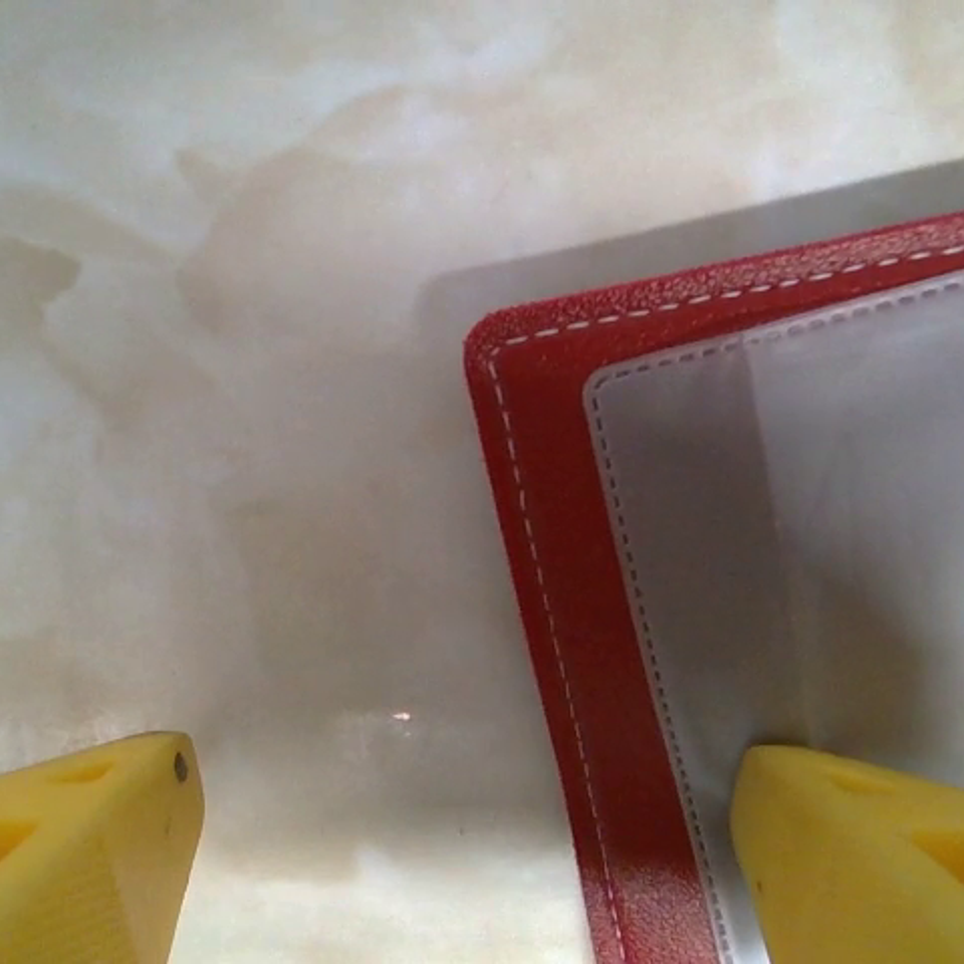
Question: Please give the horizontal and the vertical move that line up the jaws with the small red leather-like folding wallet. Give it in cm.
Answer: Translate 3.6 cm to the right and 3.5 cm up.

Question: Please give the horizontal and the vertical move that line up the jaws with the red card holder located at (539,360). Give it in cm.
Answer: Translate 0.7 cm to the right and 4.7 cm up.

Question: How far does the camera sit from the red card holder (cm)?
Answer: I'd say 8.6 cm.

